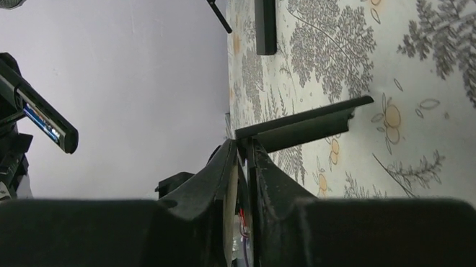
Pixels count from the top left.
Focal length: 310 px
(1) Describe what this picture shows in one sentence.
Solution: A robot's wrist camera looks over a pale surface with a plant pattern, with crumpled white material to the left and several dark objects around.
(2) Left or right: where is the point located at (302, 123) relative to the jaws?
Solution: Right.
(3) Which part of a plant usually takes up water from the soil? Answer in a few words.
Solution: The roots
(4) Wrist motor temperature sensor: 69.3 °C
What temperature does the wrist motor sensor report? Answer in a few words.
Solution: 69.3 °C
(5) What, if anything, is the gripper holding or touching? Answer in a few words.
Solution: A dark, flat, elongated object
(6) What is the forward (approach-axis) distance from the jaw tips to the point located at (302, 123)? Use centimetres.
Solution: About 1 centimeter.
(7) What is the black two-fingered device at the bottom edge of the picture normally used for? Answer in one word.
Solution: Grasping
